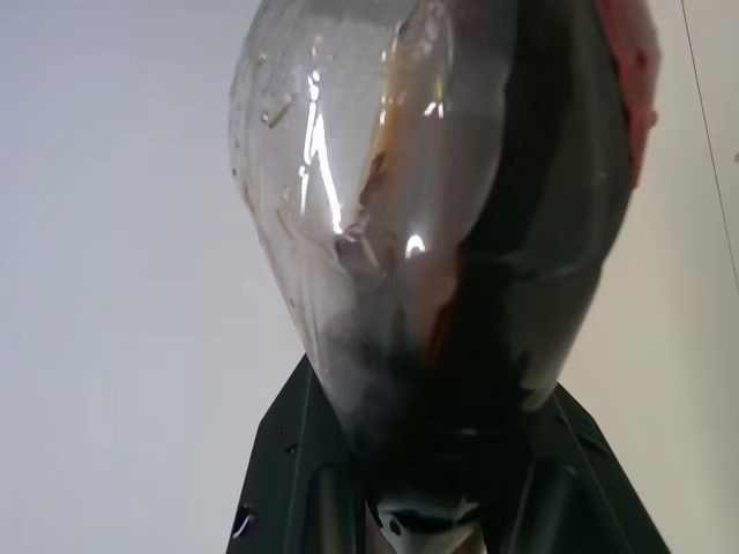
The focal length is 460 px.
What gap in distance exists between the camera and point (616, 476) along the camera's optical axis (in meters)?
0.064

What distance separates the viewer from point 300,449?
6.2cm

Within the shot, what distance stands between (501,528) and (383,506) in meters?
0.018

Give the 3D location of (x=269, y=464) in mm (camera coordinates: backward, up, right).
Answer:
(-60, -25, -13)

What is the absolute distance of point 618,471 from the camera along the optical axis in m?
0.065

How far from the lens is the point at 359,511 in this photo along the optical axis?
0.063 m

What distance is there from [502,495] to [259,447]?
36 mm

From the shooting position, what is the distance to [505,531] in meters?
0.066

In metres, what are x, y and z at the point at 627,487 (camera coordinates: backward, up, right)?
(-0.063, -0.029, 0.036)

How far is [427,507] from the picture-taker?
2.61 inches

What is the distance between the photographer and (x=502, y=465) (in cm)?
6.7

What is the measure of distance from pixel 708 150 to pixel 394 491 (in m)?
0.301

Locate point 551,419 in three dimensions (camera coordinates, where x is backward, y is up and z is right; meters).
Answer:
(-0.070, -0.022, 0.028)

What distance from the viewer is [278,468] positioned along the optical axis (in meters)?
0.060

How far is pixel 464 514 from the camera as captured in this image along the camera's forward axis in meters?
0.067
